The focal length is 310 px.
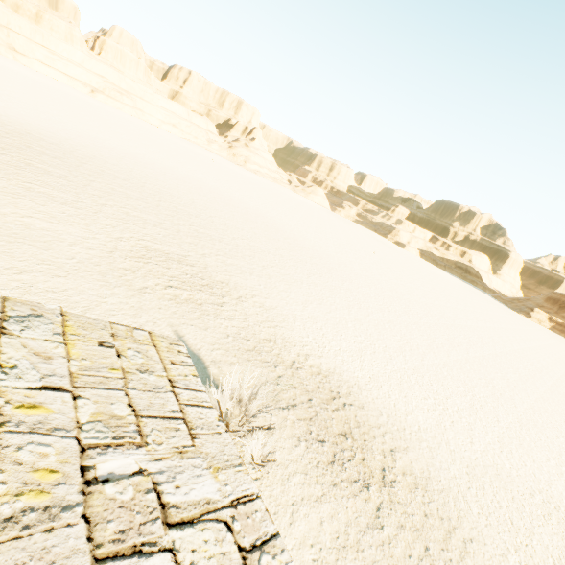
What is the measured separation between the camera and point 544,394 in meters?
20.0

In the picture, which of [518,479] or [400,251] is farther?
[400,251]

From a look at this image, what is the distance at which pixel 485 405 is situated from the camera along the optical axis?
13.9 meters

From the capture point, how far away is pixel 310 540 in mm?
5136

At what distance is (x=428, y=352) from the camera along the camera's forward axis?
16.8 meters

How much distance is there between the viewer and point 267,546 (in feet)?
5.06

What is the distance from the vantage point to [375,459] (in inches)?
296

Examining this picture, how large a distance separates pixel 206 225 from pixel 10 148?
33.9 feet

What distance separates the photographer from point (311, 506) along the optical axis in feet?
18.7

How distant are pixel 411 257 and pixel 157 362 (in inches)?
3223

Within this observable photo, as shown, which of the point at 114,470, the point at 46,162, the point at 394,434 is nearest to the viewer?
the point at 114,470

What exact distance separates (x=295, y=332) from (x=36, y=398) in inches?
413

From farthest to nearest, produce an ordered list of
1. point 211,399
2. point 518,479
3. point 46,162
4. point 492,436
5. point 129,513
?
point 46,162 → point 492,436 → point 518,479 → point 211,399 → point 129,513

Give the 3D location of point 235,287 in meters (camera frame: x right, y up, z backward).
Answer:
(-1.97, -0.19, -12.82)

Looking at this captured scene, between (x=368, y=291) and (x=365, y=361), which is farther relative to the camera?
(x=368, y=291)

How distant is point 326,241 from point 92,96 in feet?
225

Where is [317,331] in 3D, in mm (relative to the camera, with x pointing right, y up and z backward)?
(1457, -2002, -12661)

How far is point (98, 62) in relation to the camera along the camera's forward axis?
72.4 m

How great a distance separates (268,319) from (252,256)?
6985 mm

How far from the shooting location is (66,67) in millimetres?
67620

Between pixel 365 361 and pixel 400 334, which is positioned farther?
pixel 400 334

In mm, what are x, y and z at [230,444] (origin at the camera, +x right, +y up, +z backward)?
(-333, -1041, -1983)

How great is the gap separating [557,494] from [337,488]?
29.2ft
